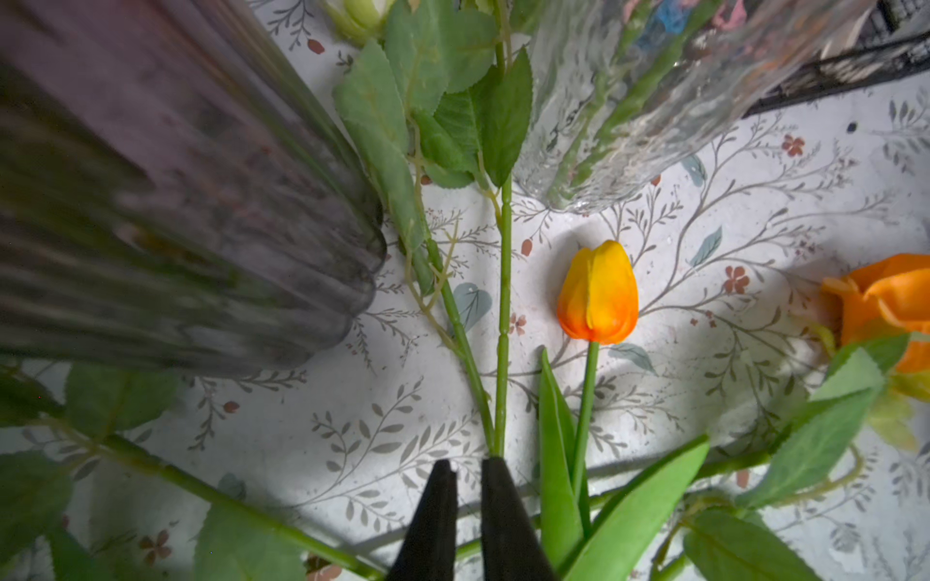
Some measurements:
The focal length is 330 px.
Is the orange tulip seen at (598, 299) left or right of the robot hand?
right
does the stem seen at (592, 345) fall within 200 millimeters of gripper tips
yes
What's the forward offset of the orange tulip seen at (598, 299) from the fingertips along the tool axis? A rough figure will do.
0.06 meters
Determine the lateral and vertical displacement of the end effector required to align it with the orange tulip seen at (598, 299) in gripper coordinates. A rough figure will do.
right 0.06 meters, then up 0.02 meters
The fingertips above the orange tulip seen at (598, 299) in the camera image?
no
